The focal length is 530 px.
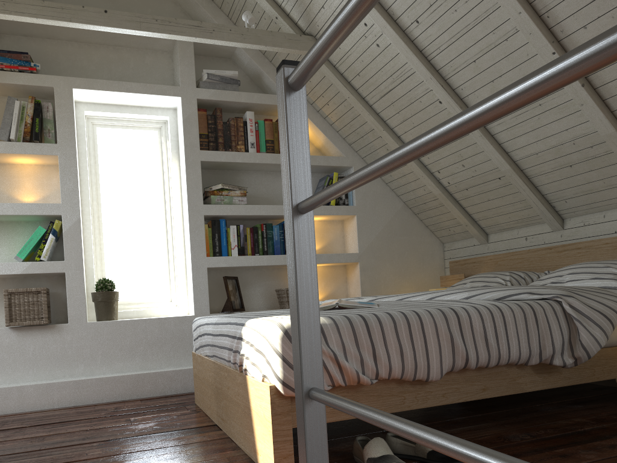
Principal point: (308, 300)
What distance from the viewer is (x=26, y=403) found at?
2.80 metres

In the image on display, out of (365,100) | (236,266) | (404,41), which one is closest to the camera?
(404,41)

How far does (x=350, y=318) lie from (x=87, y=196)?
2.31 meters

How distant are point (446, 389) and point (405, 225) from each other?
7.30 feet

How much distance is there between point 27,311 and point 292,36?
2075 millimetres

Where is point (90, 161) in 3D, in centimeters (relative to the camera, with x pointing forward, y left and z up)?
(328, 135, 86)

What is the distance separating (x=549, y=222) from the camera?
2.88 metres

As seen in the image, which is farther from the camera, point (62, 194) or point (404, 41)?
point (62, 194)

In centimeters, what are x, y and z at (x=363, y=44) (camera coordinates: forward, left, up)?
(276, -29, 133)

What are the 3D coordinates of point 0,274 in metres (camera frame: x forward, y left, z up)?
(2.84, 1.65, 0.14)

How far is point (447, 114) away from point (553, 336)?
1488mm

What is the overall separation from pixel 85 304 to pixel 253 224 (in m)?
1.19

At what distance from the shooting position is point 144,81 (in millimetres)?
3324

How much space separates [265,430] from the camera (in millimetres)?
1533

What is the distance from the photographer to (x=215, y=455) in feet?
5.81

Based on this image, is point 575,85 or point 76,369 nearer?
point 575,85

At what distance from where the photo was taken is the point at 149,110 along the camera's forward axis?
333 cm

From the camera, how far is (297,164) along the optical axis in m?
0.71

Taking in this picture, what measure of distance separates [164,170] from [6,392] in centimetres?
162

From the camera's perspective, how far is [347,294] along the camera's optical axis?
3.80m

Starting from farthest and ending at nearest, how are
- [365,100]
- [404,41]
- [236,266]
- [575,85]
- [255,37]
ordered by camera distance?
[236,266], [365,100], [255,37], [404,41], [575,85]

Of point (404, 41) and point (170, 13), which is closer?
point (404, 41)

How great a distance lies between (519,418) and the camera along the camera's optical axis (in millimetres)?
2022
